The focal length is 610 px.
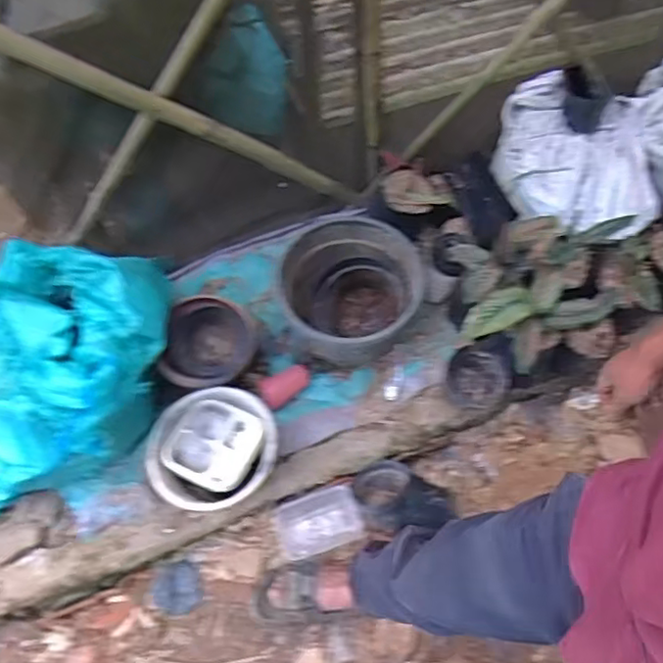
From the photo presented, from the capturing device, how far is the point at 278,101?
1.436 meters

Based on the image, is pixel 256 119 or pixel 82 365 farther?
pixel 256 119

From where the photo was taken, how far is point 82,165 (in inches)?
56.42

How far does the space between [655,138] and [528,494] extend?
959mm

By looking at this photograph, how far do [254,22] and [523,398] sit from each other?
1.095m

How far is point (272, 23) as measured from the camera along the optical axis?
5.288 ft

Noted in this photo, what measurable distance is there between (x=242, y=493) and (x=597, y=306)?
85.2 centimetres

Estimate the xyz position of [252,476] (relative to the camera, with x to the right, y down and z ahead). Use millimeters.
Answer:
(-155, 291, 1309)

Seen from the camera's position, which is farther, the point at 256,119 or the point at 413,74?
the point at 413,74

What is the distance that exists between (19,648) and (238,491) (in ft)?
1.873

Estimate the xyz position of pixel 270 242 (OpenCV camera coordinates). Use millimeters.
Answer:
(-160, -247, 1692)

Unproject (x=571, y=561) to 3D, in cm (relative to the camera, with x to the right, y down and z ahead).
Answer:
(22.7, 21.6, 57.4)

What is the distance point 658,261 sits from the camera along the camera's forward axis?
4.692 ft

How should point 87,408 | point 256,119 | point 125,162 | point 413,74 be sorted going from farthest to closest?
point 413,74 → point 256,119 → point 125,162 → point 87,408

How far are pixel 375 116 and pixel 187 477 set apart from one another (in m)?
0.919

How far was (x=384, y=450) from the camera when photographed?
4.771 ft

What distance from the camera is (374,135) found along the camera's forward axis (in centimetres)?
151.0

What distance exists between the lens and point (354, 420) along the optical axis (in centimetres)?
149.3

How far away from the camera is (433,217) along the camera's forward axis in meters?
1.594

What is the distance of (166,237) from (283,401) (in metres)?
0.590

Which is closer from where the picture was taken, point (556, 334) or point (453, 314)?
point (556, 334)

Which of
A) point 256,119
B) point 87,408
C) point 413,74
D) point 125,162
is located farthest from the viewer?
point 413,74

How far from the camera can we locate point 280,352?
1.573 m
